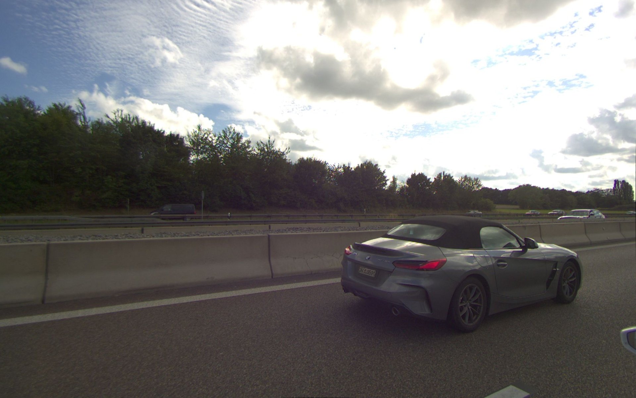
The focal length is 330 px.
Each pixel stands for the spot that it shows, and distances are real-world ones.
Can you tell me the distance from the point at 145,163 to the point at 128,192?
13.4 feet

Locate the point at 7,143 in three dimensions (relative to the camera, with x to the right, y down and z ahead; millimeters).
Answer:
(-35460, -6266, 36994)

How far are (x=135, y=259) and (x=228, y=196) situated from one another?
4326 cm

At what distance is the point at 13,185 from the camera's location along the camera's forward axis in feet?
117

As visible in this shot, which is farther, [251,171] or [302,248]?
[251,171]

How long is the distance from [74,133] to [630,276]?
157 feet

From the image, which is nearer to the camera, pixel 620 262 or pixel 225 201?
pixel 620 262

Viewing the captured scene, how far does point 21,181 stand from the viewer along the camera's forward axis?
36.0 metres

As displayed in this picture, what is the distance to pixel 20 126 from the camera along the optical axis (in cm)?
3816

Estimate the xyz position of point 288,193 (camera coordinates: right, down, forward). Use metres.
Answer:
(-5.13, -1.23, 52.31)

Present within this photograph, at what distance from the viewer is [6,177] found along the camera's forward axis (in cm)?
3552

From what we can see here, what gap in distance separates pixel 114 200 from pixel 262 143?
22034 mm

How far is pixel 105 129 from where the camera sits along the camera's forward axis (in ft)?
138

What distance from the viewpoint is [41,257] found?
4.78 m

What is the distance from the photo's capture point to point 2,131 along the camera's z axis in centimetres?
3407

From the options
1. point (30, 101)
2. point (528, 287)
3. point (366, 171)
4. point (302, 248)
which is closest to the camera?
point (302, 248)

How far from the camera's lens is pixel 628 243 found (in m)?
12.6

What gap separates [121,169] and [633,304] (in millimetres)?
49586

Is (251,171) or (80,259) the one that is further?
(251,171)

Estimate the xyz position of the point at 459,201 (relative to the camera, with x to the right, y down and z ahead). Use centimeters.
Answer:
(3232, 5, 7591)

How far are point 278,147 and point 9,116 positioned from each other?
110 ft

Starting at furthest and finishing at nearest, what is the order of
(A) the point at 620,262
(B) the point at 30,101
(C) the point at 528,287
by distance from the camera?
(B) the point at 30,101 > (A) the point at 620,262 > (C) the point at 528,287

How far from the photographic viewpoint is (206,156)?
48.1 metres
